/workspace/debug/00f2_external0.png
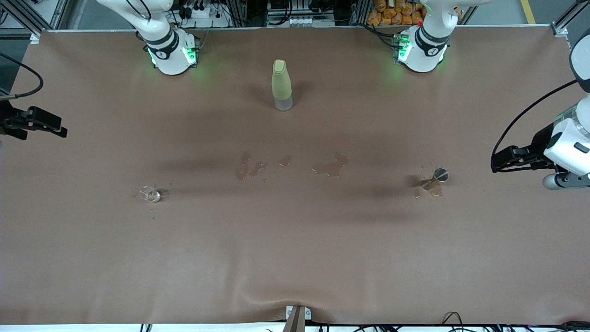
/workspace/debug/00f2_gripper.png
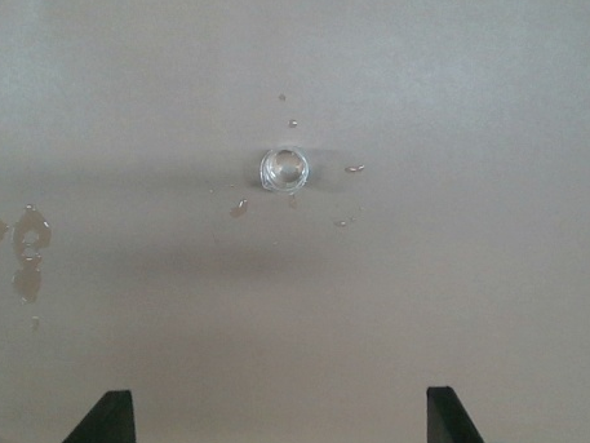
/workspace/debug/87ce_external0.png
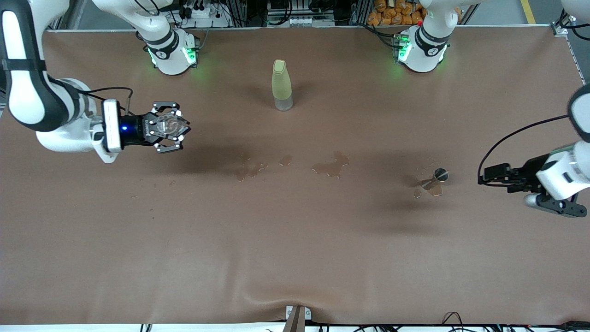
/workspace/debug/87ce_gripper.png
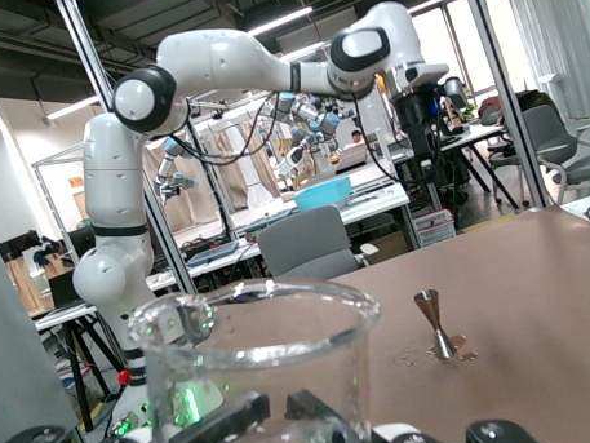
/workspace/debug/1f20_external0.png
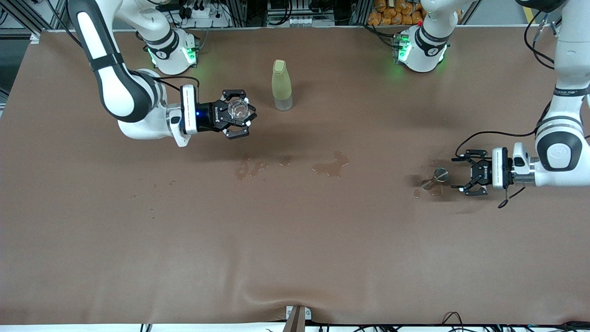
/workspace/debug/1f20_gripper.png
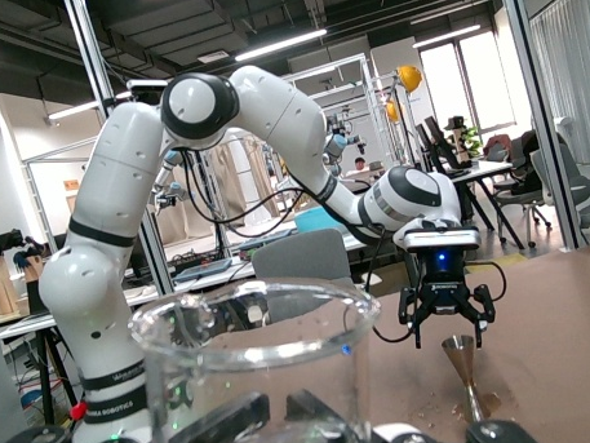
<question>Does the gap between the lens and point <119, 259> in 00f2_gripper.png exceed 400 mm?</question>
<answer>Yes.</answer>
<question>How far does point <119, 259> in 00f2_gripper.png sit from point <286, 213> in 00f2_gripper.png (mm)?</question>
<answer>216</answer>
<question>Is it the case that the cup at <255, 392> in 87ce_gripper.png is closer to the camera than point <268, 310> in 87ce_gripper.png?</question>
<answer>Yes.</answer>
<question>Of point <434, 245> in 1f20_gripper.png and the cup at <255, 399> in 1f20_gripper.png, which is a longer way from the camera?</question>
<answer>point <434, 245> in 1f20_gripper.png</answer>
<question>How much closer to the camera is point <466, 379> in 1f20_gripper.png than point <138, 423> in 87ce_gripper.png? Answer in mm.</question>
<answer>267</answer>
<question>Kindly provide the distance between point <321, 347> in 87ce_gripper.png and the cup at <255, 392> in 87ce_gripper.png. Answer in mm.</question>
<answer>15</answer>
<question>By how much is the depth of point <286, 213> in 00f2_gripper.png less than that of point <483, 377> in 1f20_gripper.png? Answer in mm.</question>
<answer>231</answer>
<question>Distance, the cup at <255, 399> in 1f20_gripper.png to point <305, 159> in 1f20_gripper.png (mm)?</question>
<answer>802</answer>
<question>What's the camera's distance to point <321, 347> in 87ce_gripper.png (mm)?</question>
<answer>95</answer>
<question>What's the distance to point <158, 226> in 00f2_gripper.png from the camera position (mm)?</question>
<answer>613</answer>
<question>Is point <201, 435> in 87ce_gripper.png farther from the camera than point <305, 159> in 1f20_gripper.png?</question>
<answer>No.</answer>
